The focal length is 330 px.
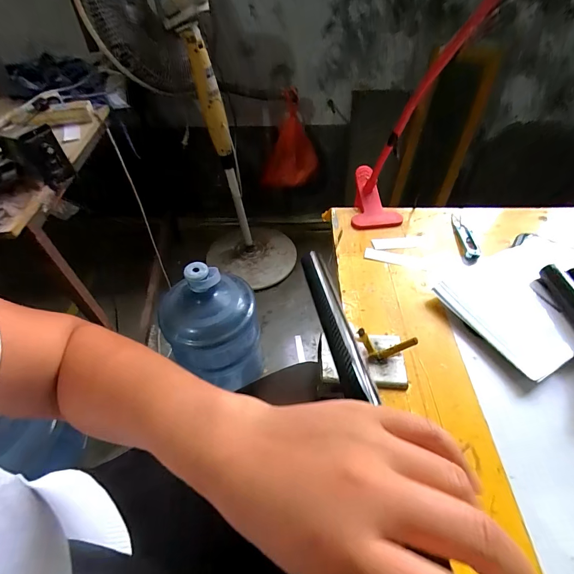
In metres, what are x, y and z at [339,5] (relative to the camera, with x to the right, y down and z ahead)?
(0.165, -0.883, 1.043)

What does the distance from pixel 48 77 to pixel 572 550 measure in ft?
4.396

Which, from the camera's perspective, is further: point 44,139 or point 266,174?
point 266,174

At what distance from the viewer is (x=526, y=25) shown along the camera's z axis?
42.10 inches

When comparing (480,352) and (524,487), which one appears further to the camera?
(480,352)

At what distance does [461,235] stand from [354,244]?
153 millimetres

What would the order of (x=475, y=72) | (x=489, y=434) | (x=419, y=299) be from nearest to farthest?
(x=489, y=434), (x=419, y=299), (x=475, y=72)

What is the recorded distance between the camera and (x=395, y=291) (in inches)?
15.61

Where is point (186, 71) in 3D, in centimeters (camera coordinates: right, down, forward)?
(-31.0, -66.4, 102.4)

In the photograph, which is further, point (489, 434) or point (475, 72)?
point (475, 72)

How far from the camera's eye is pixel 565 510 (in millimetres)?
247

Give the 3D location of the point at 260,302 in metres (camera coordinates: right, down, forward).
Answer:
(-0.104, 0.061, 1.310)

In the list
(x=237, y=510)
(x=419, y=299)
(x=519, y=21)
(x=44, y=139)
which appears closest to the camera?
(x=237, y=510)

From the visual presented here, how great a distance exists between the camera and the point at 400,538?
0.121 metres

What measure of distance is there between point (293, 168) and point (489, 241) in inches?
45.20

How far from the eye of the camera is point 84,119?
0.780 m

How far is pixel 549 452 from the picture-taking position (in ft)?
0.902

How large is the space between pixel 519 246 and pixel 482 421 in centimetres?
25.1

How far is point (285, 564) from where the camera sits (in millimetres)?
146

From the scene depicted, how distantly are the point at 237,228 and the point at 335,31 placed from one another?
85.1 cm

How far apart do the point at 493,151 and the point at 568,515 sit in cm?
159.7

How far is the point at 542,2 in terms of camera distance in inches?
40.24

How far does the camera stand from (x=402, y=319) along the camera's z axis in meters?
0.367
